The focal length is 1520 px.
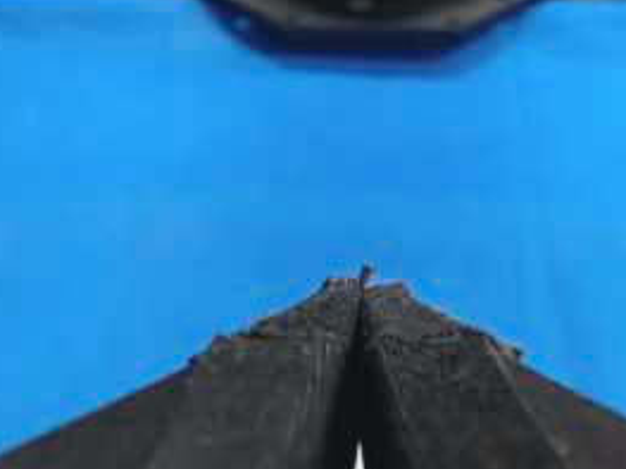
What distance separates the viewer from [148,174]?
679mm

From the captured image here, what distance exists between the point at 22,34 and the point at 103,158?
123 mm

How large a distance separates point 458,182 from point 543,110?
0.243 ft

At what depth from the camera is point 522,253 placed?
0.64 metres

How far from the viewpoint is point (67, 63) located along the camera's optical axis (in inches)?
29.77

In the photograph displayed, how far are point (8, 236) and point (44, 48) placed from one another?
0.16m

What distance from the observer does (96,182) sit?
67.6 centimetres

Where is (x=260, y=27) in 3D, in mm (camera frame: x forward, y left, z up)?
(782, 27, 106)

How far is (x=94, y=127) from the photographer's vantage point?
0.71 m

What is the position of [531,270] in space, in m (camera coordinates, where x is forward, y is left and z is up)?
(0.627, -0.091, -0.015)

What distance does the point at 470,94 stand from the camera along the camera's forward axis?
0.73 m

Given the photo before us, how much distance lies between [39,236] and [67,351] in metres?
0.08

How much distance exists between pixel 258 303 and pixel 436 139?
144 millimetres

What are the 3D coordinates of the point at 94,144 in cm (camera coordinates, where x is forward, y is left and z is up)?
(69.9, 10.1, 4.2)

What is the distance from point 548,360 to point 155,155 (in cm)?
21.3

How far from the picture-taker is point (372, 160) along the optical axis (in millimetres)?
689

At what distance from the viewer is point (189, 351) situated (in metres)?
0.58

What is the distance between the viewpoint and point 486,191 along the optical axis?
670 mm
